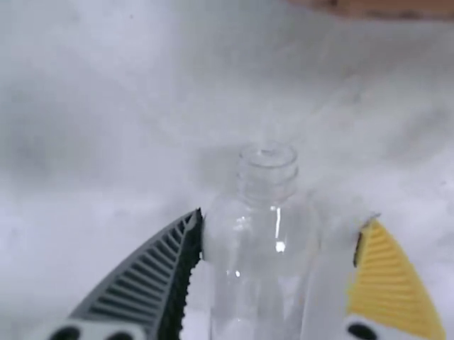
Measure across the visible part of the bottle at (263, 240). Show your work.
Actual span ≈ 5.0 cm
Edge pixels: (203, 240), (319, 240)
Apparent span = 319 - 203 = 116 px
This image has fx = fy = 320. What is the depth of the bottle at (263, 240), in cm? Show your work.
Depth = focal length * actual span / apparent span = 320 * 5.0 / 116 = 13.8 cm
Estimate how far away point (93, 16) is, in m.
0.102
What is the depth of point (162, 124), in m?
0.119
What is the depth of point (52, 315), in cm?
16.9
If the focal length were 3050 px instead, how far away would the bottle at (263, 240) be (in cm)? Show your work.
Depth = focal length * actual span / apparent span = 3050 * 5.0 / 116 = 131.5 cm
